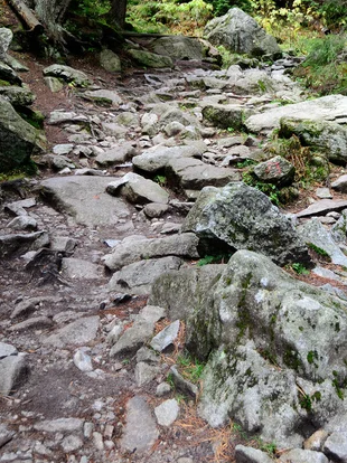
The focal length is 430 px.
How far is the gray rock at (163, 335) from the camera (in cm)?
293.9
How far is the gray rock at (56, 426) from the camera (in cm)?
227.5
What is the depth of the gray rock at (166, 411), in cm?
241.4
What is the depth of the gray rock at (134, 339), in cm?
297.1
